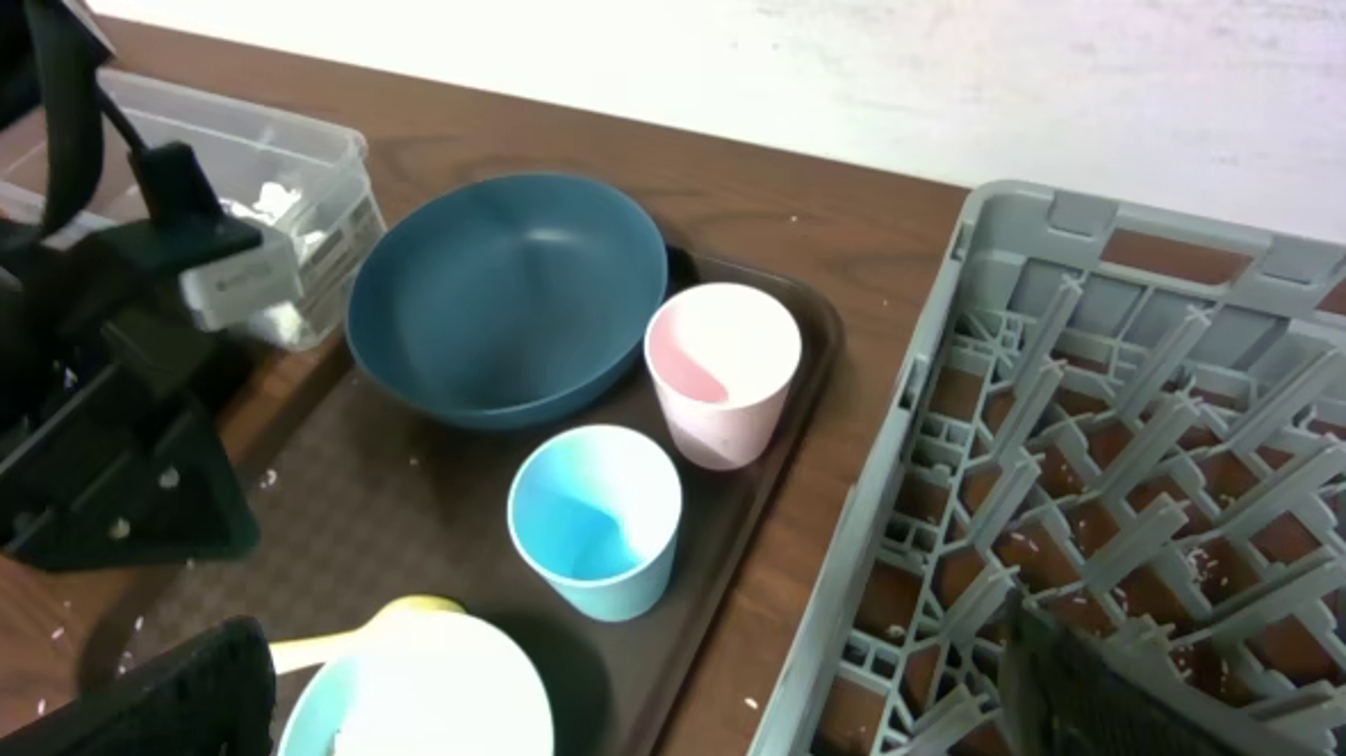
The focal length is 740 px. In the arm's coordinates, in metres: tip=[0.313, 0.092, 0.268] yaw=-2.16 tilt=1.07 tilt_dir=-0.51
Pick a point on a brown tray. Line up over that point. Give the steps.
Brown tray: at (379, 499)
Spot straight below the gripper: below the image
Error right in the image ≈ -0.179 m
Error up in the image ≈ 0.182 m
Image right, in the arm's axes = (cos(yaw), sin(yaw)) = (cos(-2.16), sin(-2.16)) = (-0.556, -0.831)
Image up, in the arm's axes = (-sin(yaw), cos(yaw)) = (0.831, -0.556)
Move = error right * image right + error up * image up = -0.179 * (-0.556, -0.831) + 0.182 * (0.831, -0.556) = (0.251, 0.048) m
Goal = tip + move = (0.313, 0.092) + (0.251, 0.048) = (0.564, 0.140) m
Distance to move = sqrt(0.251^2 + 0.048^2) = 0.256 m
Lined up already (within 0.02 m)? 0.256 >= 0.02, so no
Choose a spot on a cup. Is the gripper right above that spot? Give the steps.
Cup: at (595, 499)
Spot straight below the gripper: below the image
Error right in the image ≈ -0.043 m
Error up in the image ≈ 0.151 m
Image right, in the arm's axes = (cos(yaw), sin(yaw)) = (cos(-2.16), sin(-2.16)) = (-0.556, -0.831)
Image up, in the arm's axes = (-sin(yaw), cos(yaw)) = (0.831, -0.556)
Move = error right * image right + error up * image up = -0.043 * (-0.556, -0.831) + 0.151 * (0.831, -0.556) = (0.149, -0.048) m
Goal = tip + move = (0.313, 0.092) + (0.149, -0.048) = (0.462, 0.044) m
Distance to move = sqrt(0.149^2 + (-0.048)^2) = 0.157 m
Lined up (within 0.02 m)? 0.157 >= 0.02, so no
